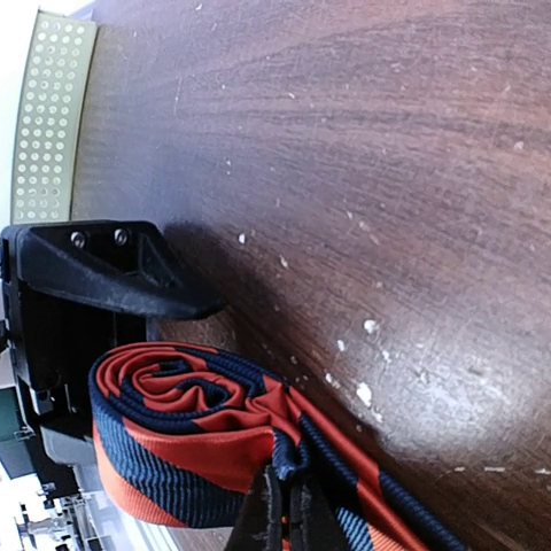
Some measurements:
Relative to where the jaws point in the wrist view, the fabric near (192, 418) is 2 centimeters up.
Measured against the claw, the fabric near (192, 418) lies left.
